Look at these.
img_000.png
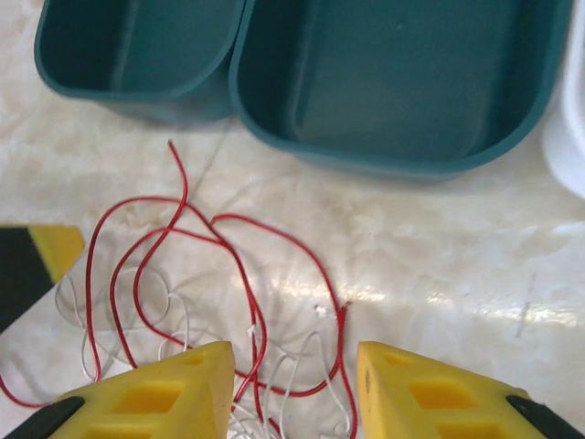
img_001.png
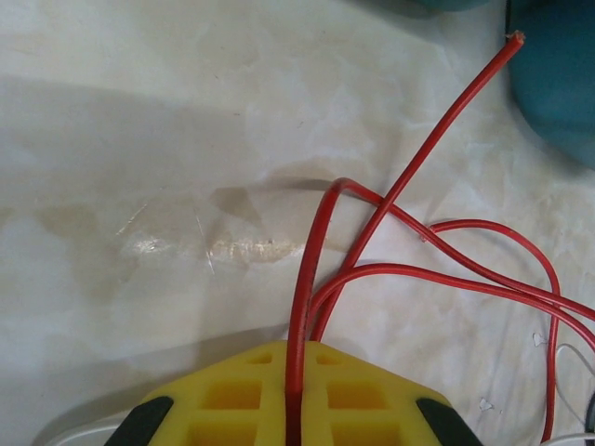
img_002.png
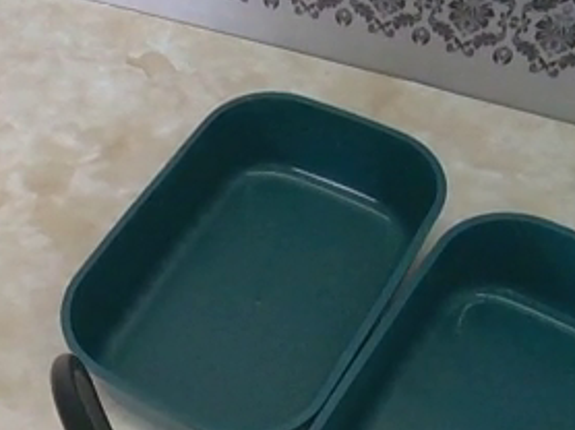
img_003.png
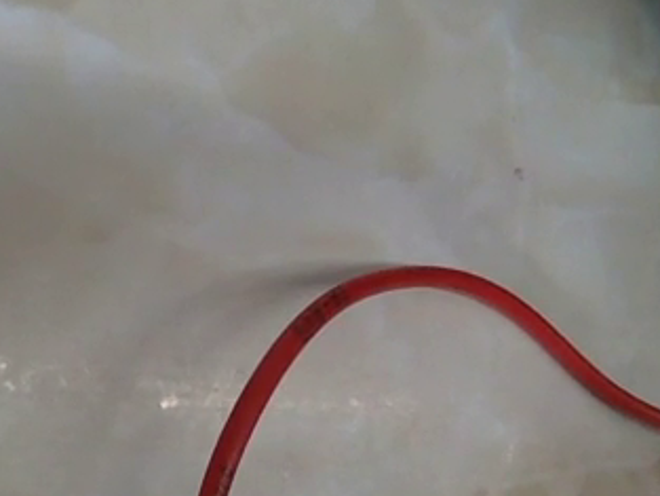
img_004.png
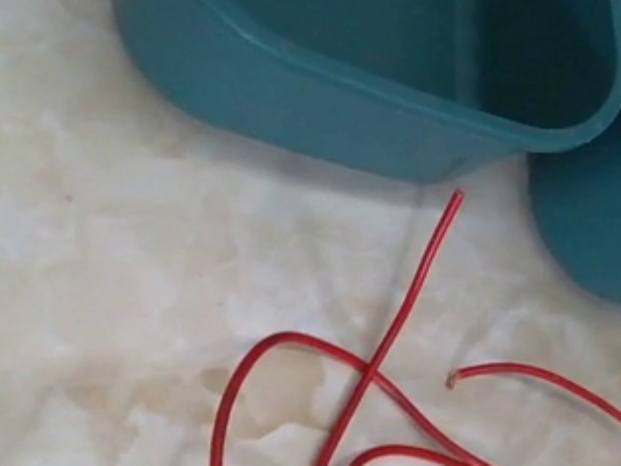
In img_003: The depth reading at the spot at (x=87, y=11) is 10.6 centimetres.
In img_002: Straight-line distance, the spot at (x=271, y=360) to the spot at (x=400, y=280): 9.5 centimetres.
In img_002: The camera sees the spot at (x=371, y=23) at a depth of 66.1 centimetres.
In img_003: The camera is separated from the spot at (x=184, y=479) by 10.9 centimetres.
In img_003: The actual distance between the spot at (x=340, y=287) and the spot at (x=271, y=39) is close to 3.7 centimetres.
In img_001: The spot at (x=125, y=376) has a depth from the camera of 7.9 centimetres.
